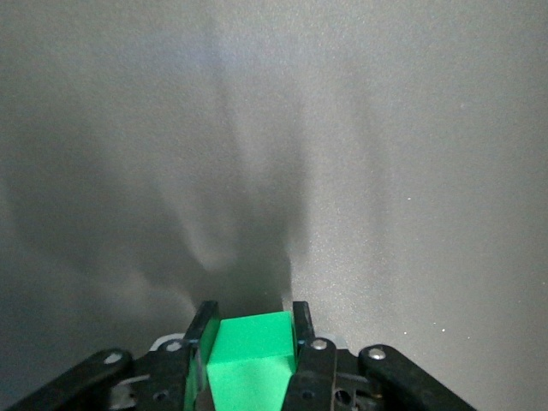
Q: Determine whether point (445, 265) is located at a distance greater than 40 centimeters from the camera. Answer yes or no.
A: no
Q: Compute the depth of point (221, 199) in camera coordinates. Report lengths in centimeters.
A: Estimated at 16 centimeters.
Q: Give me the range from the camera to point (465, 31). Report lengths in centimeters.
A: Somewhere near 15 centimeters.
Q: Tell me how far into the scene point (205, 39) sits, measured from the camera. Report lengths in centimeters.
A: It's 14 centimeters away.
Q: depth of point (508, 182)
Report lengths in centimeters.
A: Point (508, 182) sits about 17 centimeters away.
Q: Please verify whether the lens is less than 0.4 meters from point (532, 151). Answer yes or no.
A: yes
